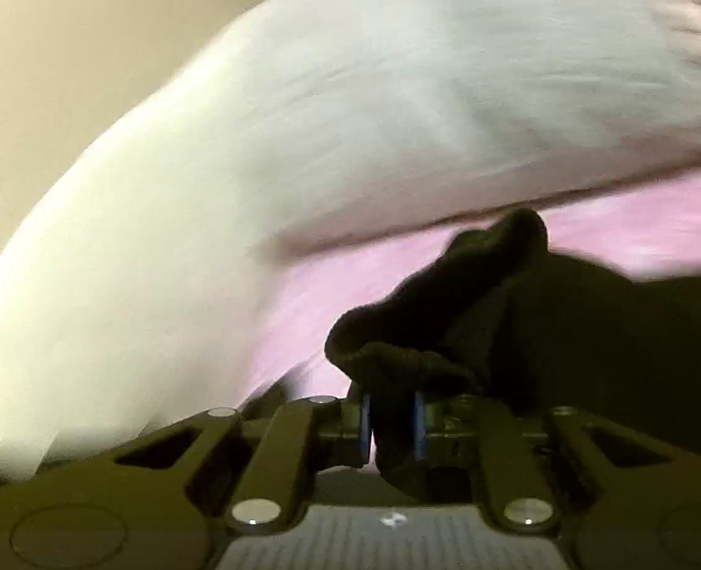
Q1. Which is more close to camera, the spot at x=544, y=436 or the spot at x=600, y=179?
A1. the spot at x=544, y=436

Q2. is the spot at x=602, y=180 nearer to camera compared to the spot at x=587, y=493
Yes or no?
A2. no

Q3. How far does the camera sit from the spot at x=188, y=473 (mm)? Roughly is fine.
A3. 70 millimeters

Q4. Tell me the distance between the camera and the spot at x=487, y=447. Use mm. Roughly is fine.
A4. 77 millimeters

